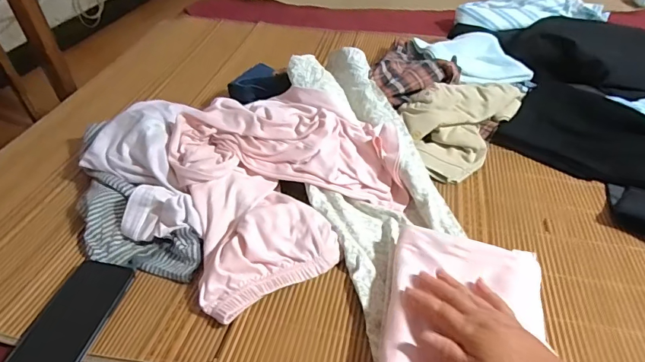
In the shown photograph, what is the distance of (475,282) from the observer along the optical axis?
49.6 centimetres

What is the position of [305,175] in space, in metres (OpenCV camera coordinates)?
(-0.027, -0.009, 0.666)

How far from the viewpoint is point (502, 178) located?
70.9 centimetres

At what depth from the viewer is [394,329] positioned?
45.4cm

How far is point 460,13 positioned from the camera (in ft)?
3.635

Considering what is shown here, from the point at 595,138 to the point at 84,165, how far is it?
865 mm

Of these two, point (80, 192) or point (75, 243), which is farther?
point (80, 192)

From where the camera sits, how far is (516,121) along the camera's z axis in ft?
2.663

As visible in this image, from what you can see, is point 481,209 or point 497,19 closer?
point 481,209

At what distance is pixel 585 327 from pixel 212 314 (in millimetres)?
441

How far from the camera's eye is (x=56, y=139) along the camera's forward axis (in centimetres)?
79.4

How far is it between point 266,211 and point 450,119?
366 millimetres

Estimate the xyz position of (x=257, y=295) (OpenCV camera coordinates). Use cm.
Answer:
(-7.9, 14.0, 52.0)

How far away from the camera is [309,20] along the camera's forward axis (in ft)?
3.929

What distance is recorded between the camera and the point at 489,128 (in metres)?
0.791

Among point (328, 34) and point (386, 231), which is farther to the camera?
point (328, 34)

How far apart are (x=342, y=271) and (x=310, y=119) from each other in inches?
10.73

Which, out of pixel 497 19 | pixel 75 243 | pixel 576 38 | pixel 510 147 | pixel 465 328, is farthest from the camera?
pixel 497 19

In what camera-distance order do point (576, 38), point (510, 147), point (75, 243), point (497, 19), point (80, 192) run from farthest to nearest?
point (497, 19)
point (576, 38)
point (510, 147)
point (80, 192)
point (75, 243)

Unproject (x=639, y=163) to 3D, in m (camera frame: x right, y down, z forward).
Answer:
(0.502, -0.028, 0.674)

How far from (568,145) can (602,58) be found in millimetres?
239

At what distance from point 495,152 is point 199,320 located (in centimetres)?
56.1

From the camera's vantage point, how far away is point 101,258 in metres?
0.577
